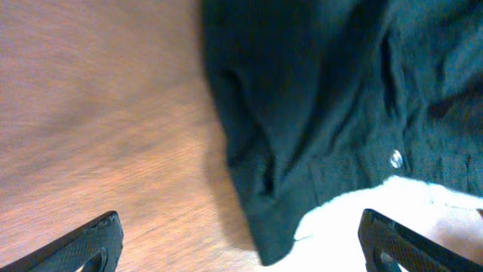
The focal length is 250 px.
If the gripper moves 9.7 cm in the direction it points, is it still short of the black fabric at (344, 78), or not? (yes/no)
yes
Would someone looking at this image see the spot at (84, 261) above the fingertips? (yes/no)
no
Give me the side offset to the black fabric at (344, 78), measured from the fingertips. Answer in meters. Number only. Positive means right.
0.107
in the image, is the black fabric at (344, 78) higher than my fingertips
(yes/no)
yes
